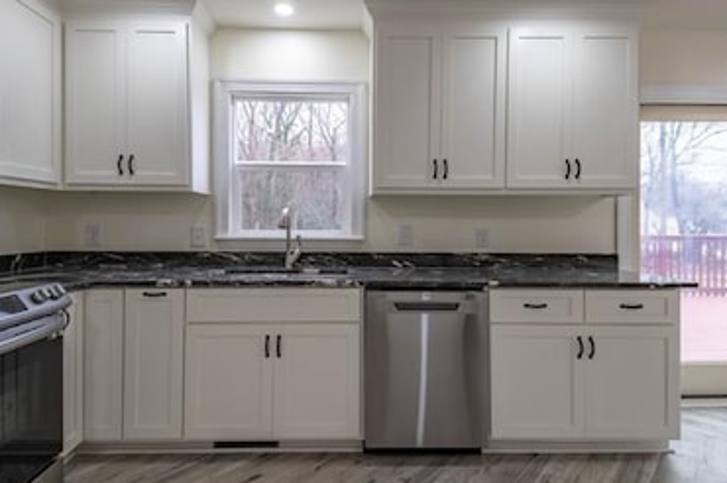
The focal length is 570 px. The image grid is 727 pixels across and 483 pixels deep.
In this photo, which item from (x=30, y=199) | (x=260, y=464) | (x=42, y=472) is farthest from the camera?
(x=30, y=199)

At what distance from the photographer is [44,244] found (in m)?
3.49

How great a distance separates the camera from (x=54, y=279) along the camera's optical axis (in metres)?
2.75

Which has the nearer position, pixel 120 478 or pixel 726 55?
pixel 120 478

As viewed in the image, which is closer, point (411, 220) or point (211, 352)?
point (211, 352)

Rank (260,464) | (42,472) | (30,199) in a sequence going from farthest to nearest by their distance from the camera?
(30,199) → (260,464) → (42,472)

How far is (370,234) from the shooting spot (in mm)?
3655

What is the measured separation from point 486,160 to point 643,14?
124 cm

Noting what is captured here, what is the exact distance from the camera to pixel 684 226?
3.86 meters

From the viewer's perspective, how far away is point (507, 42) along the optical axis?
3.27 m

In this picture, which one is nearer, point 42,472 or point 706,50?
point 42,472

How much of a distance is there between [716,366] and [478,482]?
7.19 feet

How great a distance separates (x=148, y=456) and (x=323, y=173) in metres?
1.91

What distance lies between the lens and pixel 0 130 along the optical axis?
8.48 feet

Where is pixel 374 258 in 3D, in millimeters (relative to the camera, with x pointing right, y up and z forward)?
(63, -103, 3644)

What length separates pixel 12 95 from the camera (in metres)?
2.68

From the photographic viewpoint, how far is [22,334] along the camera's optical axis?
2.13 m

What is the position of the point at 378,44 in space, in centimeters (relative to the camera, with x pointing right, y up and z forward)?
(8, 113, 324)

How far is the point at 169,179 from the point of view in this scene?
3196mm

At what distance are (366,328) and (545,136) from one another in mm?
1518

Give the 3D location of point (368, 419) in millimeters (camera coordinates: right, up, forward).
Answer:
(20, -904, 2944)

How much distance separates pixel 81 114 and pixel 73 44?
391 millimetres

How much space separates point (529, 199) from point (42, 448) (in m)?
2.95
